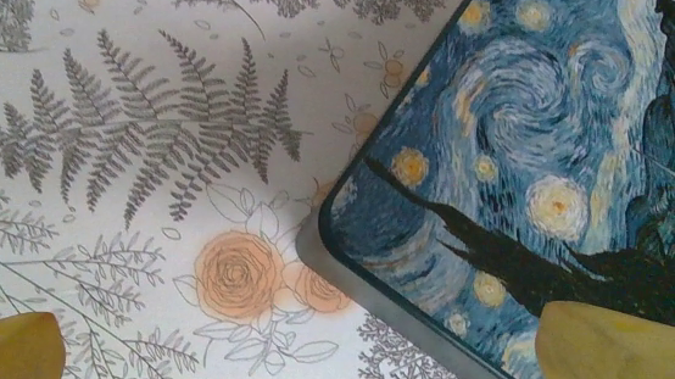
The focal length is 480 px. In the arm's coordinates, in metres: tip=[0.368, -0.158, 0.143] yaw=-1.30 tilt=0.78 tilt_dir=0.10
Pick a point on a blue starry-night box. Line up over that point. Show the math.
Blue starry-night box: at (508, 190)
Spot straight below the gripper: (251, 322)
Offset right in the image ≈ 0.083 m
Offset up in the image ≈ 0.043 m
Image right, in the arm's axes = (cos(yaw), sin(yaw)) = (cos(-1.30), sin(-1.30)) = (0.267, -0.964)
Image up, in the arm's axes = (-sin(yaw), cos(yaw)) = (0.964, 0.267)
Move = offset right * image right + offset up * image up = 0.083 * (0.267, -0.964) + 0.043 * (0.964, 0.267) = (0.064, -0.069) m
New position = tip + move = (0.368, -0.158) + (0.064, -0.069) = (0.432, -0.227) m
Length of the move = sqrt(0.064^2 + (-0.069)^2) = 0.094 m
Lined up before moving (within 0.02 m)? 0.094 >= 0.02, so no
